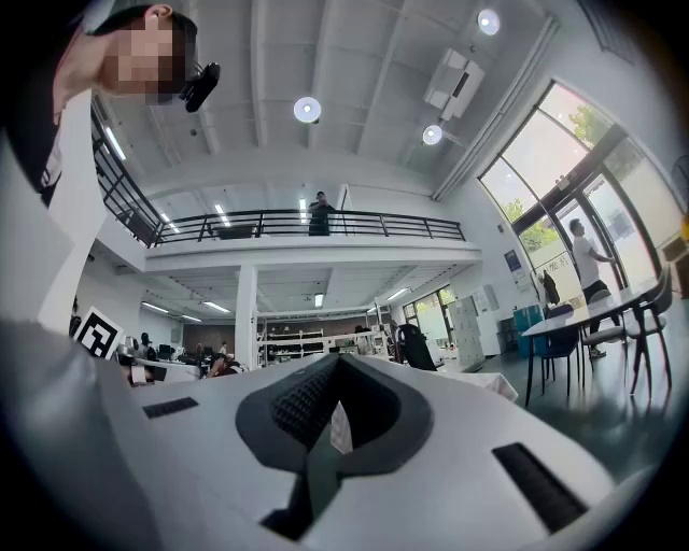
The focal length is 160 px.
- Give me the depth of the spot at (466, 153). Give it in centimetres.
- It's about 302.2 centimetres away.
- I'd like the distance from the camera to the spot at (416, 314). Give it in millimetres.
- Estimated at 6109 millimetres.
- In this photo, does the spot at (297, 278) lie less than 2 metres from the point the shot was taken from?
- nope
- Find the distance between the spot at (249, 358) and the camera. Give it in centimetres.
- 188.3 centimetres from the camera.
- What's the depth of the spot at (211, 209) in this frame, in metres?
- I'd estimate 5.080 metres.
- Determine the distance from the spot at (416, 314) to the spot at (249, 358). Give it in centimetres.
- Around 600.4 centimetres, point to point.
